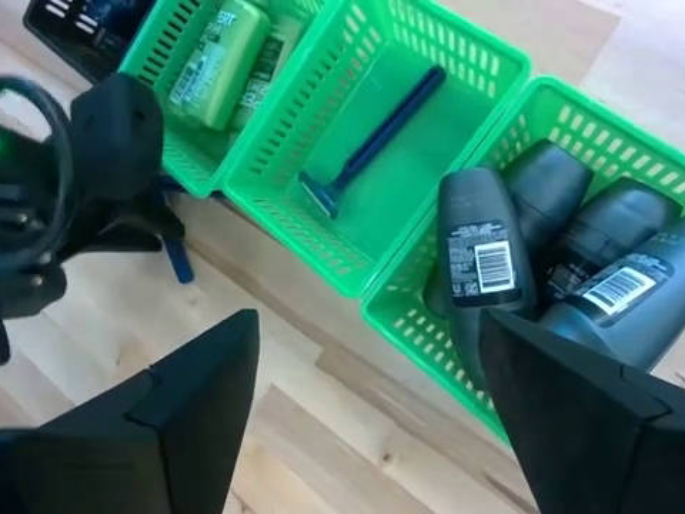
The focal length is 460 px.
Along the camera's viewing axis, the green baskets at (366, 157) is 302 millimeters out.
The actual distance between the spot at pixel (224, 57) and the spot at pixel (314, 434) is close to 256 millimeters.
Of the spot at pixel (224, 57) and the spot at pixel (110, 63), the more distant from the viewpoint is the spot at pixel (110, 63).
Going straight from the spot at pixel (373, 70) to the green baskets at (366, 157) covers 59 millimeters.
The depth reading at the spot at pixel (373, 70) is 306 millimeters.
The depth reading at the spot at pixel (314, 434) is 320 millimeters.
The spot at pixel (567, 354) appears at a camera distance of 80 millimeters.
